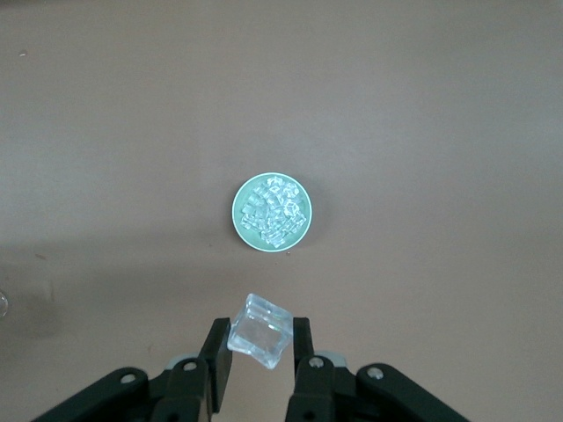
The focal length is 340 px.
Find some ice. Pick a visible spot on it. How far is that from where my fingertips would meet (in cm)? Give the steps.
Where the fingertips would meet: pixel (261, 336), depth ≈ 16.4 cm
Ice: pixel (260, 334), depth ≈ 17.0 cm
Ahead = object depth - fingertip depth = 17.0 - 16.4 = 0.6 cm
Right of the fingertips ≈ -0.1 cm
Down from the fingertips ≈ 0.1 cm
Straight-line distance = √(ahead² + right² + down²) = √(0.6² + (-0.1)² + 0.1²) = 0.6 cm
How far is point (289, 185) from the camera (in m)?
0.586
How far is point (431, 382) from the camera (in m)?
0.671
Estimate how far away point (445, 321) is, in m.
0.661
